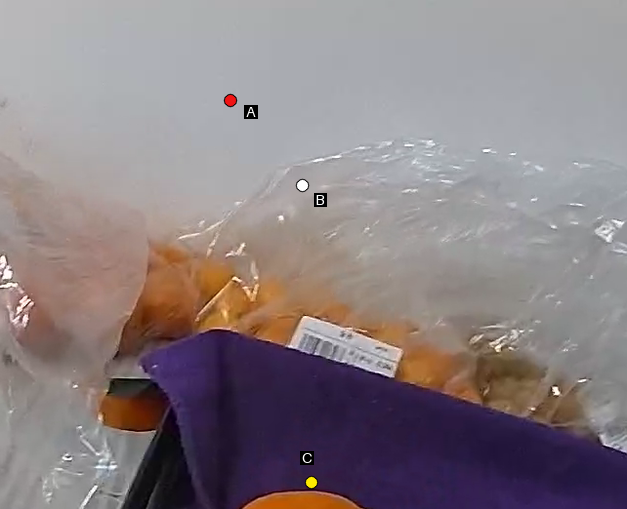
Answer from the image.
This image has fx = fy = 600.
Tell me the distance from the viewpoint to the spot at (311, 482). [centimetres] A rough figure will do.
24

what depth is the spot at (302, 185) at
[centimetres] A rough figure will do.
34

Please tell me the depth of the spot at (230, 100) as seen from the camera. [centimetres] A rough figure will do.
37

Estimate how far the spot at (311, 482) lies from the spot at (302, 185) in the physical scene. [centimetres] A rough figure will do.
17

